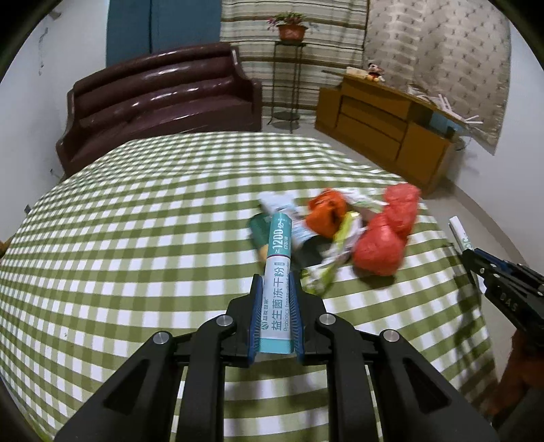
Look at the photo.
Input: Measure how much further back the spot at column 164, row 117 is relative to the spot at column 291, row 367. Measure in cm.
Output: around 115.4 cm
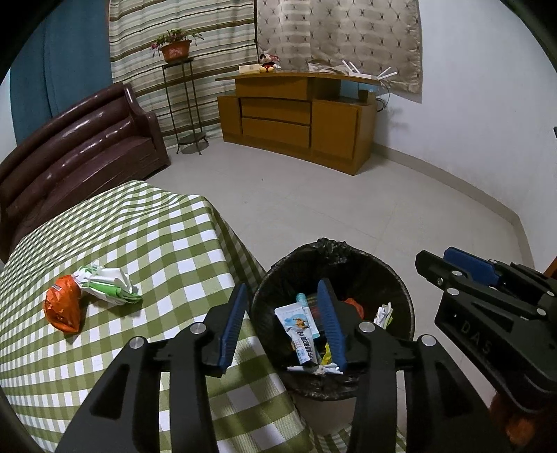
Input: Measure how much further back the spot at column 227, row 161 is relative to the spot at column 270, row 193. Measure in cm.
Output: around 33.3 cm
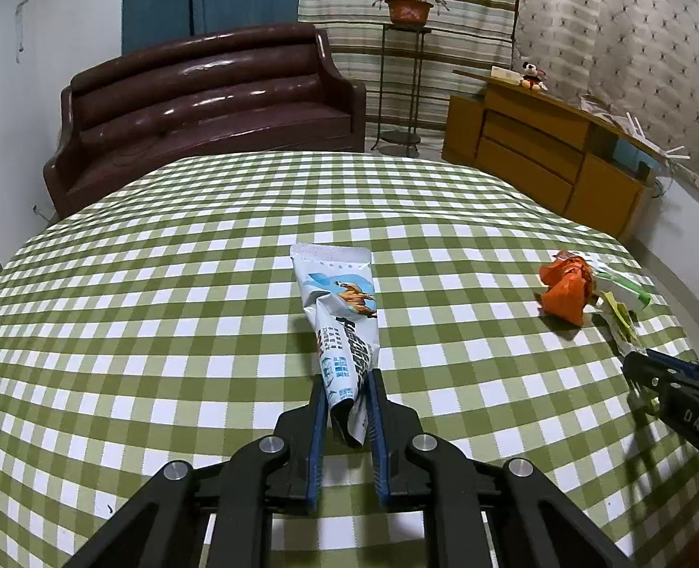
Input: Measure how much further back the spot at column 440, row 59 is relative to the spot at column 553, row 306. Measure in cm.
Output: around 145.9 cm
